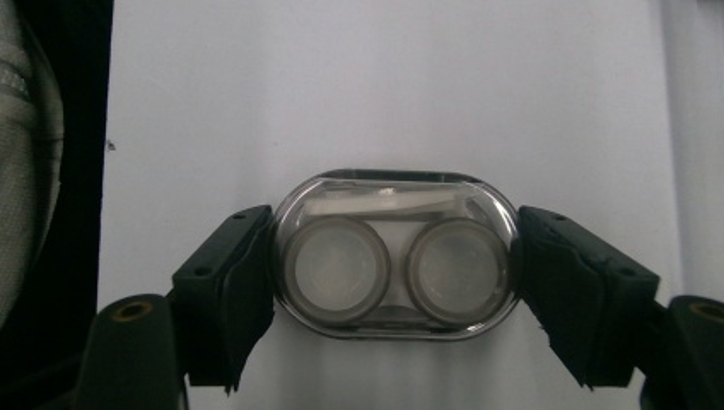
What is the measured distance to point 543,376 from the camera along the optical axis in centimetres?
10.6

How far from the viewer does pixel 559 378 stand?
0.348 ft

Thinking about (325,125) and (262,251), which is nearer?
(262,251)

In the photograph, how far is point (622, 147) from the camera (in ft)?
0.366

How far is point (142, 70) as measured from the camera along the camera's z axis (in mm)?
110

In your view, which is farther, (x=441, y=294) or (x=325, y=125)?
(x=325, y=125)

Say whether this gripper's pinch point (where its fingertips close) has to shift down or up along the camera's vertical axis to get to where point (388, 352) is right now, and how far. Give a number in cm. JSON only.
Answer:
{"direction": "down", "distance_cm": 3.6}

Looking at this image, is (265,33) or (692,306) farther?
(265,33)

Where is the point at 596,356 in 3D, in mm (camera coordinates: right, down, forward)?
(42, 27, 65)

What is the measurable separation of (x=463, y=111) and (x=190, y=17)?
87mm

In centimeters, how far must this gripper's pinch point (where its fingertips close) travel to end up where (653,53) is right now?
9.7

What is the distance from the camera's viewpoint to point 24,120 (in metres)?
0.143

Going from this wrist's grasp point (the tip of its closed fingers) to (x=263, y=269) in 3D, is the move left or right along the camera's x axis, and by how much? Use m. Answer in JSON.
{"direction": "left", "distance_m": 0.030}

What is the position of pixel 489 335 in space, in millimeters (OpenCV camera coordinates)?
(37, 38, 107)

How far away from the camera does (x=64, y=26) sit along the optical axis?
0.186m

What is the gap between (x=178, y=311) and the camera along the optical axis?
0.061 meters

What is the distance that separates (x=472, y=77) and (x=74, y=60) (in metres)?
0.195

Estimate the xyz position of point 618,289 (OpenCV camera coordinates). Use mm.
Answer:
(42, 14, 60)

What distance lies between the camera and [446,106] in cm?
11.1

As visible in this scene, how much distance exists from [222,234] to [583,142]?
4.13 inches

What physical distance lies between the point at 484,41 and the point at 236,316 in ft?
0.339

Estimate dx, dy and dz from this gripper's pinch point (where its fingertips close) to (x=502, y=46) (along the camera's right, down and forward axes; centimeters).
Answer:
(3.5, -5.5, 0.1)

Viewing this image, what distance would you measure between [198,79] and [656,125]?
0.139 meters

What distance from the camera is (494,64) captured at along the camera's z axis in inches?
4.44

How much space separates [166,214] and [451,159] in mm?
85
